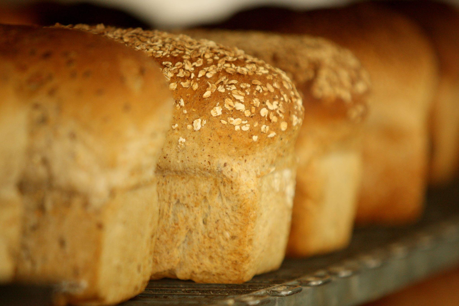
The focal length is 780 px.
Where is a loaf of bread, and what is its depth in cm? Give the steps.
Pixel: (221, 159)
Opposite edges: (206, 40), (235, 282)
Size in the image = √((235 - 206)² + (282 - 40)²) = 244 px
True size ≈ 13.5 cm
Depth = focal length · true size / size in the image = 780 · 13.5 / 244 = 43.2 cm
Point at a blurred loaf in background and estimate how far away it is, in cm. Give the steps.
Pixel: (319, 130)
Opposite edges: (295, 35), (341, 248)
Size in the image = √((341 - 295)² + (248 - 35)²) = 218 px
True size ≈ 14.5 cm
Depth = focal length · true size / size in the image = 780 · 14.5 / 218 = 51.9 cm
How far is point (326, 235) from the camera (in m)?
0.532
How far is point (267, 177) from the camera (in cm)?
44.5
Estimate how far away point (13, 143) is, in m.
0.369
